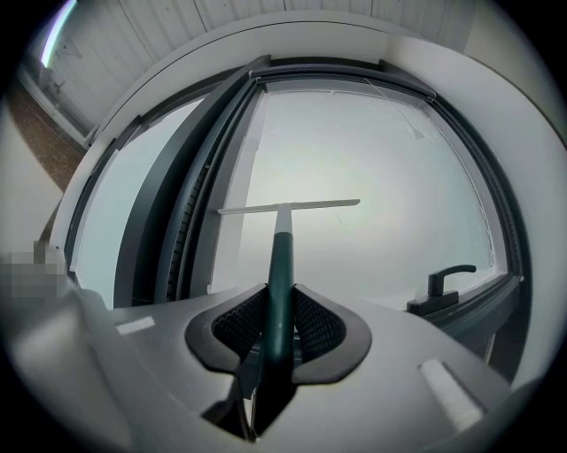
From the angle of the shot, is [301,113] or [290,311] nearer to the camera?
[290,311]

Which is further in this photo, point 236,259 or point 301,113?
point 301,113

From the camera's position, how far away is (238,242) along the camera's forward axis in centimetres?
22.3

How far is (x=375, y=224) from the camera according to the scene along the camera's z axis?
208mm

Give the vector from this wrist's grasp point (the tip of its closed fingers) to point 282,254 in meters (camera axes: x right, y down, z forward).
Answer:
(0.005, -0.026, 0.009)

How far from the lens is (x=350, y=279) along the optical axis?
0.605 ft

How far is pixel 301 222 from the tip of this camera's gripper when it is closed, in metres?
0.135

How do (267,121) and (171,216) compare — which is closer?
(171,216)

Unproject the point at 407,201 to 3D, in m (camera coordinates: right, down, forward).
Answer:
(0.248, -0.046, 0.213)

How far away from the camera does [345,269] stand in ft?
0.625

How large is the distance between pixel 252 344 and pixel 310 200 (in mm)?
218

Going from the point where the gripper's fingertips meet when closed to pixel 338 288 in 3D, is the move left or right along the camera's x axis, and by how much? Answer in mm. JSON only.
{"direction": "right", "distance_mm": 89}

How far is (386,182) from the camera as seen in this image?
0.232 meters

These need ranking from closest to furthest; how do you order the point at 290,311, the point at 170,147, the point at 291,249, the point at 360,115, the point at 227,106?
the point at 290,311, the point at 291,249, the point at 170,147, the point at 227,106, the point at 360,115

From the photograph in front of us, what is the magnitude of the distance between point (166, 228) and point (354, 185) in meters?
0.324

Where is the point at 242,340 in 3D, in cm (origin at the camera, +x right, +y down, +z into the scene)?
(-2.6, 7.3, 6.7)

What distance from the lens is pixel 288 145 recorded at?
0.294 m

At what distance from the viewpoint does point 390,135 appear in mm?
280

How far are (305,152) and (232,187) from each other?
177 millimetres

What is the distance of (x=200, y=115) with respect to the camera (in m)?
0.213

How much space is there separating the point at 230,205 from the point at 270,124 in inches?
10.87

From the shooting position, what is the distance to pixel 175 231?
0.493 ft

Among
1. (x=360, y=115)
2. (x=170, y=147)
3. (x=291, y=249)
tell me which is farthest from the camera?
(x=360, y=115)

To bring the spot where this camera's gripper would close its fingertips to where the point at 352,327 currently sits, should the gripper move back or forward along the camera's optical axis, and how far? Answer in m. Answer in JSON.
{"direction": "back", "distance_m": 0.058}

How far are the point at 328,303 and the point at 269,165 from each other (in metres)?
0.274

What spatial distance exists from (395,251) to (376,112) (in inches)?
18.29

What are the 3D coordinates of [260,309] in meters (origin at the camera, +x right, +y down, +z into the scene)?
(-0.018, 0.065, 0.091)
